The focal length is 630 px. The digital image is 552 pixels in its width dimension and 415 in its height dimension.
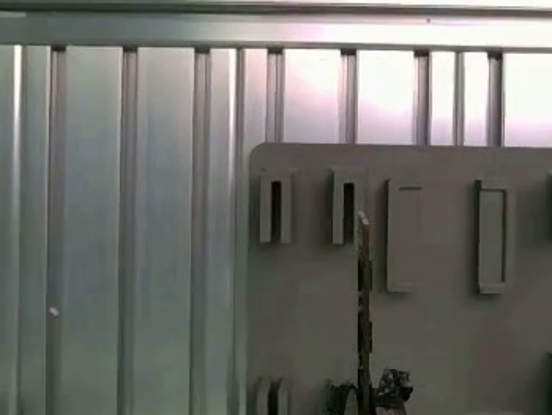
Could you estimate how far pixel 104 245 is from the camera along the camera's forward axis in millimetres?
349

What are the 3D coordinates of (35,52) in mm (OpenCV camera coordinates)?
(-130, -84, 342)

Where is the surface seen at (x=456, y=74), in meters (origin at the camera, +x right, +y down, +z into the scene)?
(0.098, -0.071, 0.327)

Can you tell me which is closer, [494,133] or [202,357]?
[494,133]

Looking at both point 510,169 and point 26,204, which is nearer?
point 510,169

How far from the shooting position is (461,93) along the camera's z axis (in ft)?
1.072

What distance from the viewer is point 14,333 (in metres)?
0.358

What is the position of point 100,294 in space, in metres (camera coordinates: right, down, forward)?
(-0.095, 0.046, 0.352)

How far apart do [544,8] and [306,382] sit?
23.7 centimetres

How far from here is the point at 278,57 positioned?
335mm

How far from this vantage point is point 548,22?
31.9cm

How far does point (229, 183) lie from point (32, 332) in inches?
5.32

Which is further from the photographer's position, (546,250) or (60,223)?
(60,223)

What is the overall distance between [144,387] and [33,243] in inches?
3.87

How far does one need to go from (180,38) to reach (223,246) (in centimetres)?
11.4

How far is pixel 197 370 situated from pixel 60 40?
193 millimetres

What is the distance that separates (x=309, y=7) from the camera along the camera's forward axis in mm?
327

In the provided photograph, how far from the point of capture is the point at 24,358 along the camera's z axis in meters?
0.359

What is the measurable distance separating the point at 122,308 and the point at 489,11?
255 mm

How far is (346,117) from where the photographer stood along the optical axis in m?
0.332

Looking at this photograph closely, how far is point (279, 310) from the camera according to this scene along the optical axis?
1.111 feet
